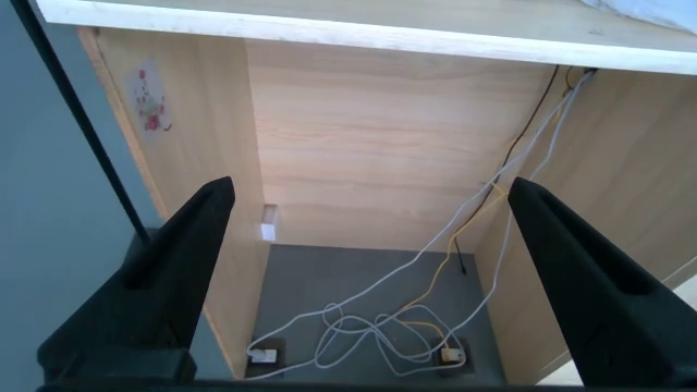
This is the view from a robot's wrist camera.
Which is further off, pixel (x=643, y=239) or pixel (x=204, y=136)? pixel (x=643, y=239)
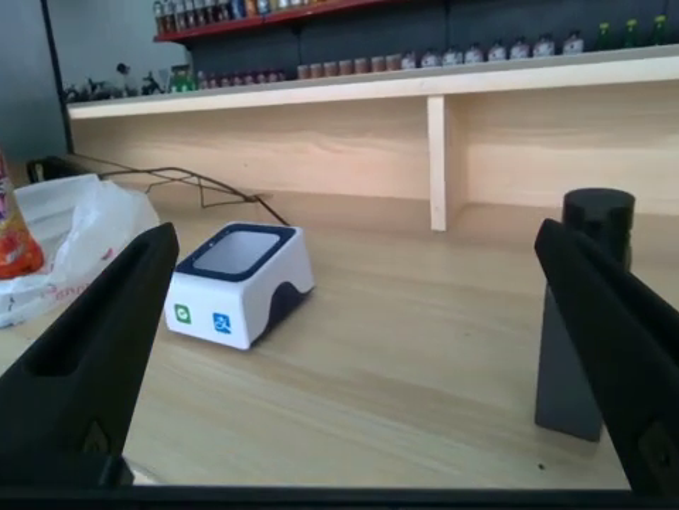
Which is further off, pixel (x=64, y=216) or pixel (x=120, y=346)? pixel (x=64, y=216)
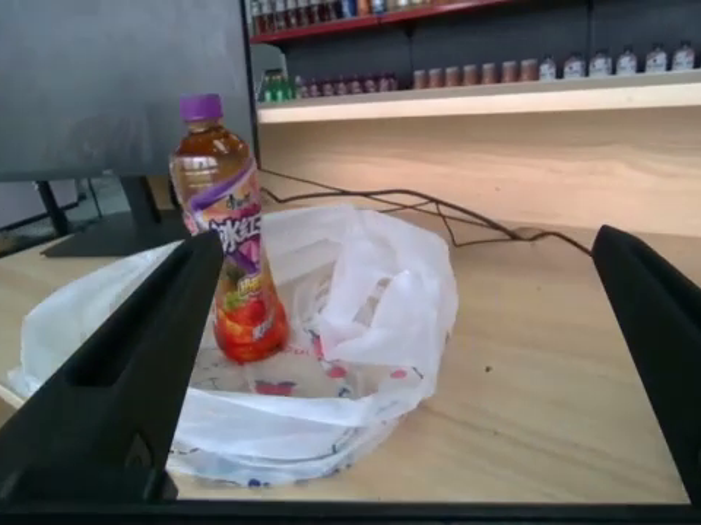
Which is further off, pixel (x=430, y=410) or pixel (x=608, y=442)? pixel (x=430, y=410)
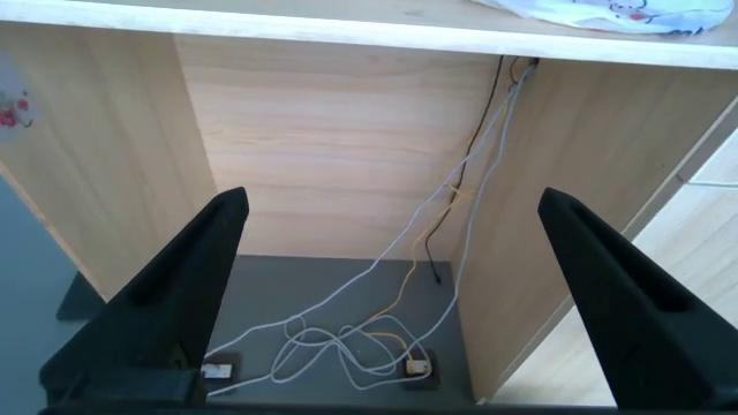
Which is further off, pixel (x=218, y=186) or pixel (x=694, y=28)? pixel (x=218, y=186)
